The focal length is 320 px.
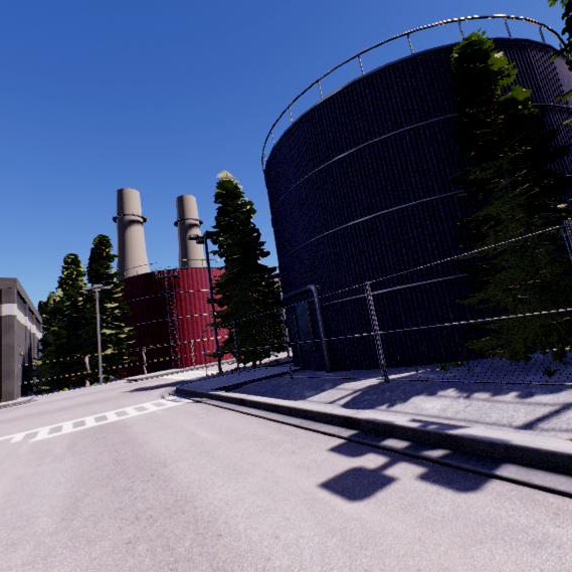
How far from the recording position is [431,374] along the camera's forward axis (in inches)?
386

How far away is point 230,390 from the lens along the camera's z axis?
1441cm

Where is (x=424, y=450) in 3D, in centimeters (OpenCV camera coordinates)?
(200, 235, 464)

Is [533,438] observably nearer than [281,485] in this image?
Yes

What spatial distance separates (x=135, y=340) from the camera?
125 ft

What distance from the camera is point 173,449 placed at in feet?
23.4

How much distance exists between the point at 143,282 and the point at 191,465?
3876 centimetres

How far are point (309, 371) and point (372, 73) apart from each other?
13.6 meters

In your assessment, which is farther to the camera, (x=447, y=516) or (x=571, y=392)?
(x=571, y=392)

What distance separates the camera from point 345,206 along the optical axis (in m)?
13.7

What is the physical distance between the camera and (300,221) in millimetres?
15909

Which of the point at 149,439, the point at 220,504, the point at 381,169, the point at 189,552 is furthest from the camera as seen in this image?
the point at 381,169

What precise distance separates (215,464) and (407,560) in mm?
3852

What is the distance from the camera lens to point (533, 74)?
485 inches

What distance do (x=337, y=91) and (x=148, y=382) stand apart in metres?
25.5

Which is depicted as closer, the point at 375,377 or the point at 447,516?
the point at 447,516

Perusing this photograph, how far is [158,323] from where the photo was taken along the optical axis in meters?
40.0

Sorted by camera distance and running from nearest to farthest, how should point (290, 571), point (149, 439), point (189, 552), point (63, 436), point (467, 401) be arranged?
point (290, 571) → point (189, 552) → point (467, 401) → point (149, 439) → point (63, 436)

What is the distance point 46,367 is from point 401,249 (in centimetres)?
3848

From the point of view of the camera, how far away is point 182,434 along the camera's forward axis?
829 centimetres

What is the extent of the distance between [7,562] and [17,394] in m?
34.0

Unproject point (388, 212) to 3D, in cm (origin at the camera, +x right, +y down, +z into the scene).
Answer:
(413, -297, 1262)

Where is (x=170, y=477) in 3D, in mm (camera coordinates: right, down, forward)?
(-1920, 3182, 5612)
